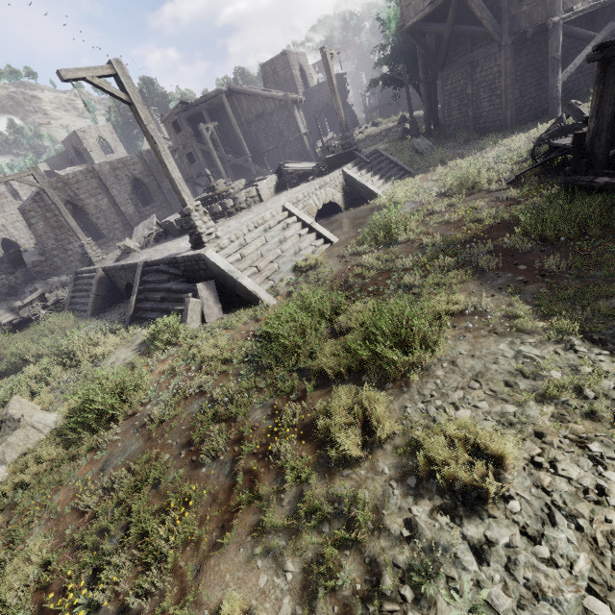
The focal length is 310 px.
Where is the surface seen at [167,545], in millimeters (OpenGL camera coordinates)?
(-1526, -2595, -3355)

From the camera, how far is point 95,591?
3062mm

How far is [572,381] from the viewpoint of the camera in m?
3.38

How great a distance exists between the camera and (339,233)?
11.1 m

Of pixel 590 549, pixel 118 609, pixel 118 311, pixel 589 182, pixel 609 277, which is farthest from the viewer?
pixel 118 311

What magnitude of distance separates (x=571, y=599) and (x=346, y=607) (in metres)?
1.60

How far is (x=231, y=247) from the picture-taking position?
891 cm

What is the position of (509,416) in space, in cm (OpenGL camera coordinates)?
(219, -118, -333)

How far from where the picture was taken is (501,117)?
16.5 m

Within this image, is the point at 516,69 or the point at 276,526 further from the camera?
the point at 516,69

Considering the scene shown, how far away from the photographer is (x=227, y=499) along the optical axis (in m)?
3.67

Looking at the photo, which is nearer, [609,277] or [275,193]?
[609,277]

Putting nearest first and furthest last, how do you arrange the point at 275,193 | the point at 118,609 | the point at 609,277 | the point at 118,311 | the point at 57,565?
the point at 118,609 → the point at 57,565 → the point at 609,277 → the point at 118,311 → the point at 275,193

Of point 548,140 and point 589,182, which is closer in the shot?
point 589,182

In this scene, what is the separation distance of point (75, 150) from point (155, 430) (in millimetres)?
63220

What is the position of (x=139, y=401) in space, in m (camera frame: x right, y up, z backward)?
(-3.35, -1.87, -6.15)

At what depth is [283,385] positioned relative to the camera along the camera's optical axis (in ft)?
16.6

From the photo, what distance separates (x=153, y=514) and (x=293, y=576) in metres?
1.91

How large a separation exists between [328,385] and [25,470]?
17.5 feet

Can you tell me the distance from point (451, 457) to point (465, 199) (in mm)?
8834

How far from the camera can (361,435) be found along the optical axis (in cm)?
376

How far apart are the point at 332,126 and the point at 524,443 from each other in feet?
161

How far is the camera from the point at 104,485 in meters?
4.36
